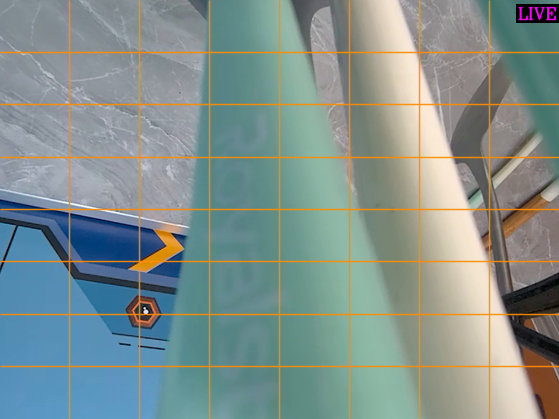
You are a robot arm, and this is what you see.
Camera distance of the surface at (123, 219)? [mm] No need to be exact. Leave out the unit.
582

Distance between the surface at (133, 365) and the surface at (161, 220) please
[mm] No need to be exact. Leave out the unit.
184

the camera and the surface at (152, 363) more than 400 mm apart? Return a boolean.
true

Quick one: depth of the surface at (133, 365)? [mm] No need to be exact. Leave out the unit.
517

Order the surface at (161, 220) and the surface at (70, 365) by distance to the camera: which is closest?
surface at (70, 365)

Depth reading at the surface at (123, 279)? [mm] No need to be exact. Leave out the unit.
572

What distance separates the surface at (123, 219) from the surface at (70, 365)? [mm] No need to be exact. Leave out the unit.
189

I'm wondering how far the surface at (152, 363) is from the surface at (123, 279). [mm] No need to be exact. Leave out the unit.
115

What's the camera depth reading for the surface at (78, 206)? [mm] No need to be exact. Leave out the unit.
557

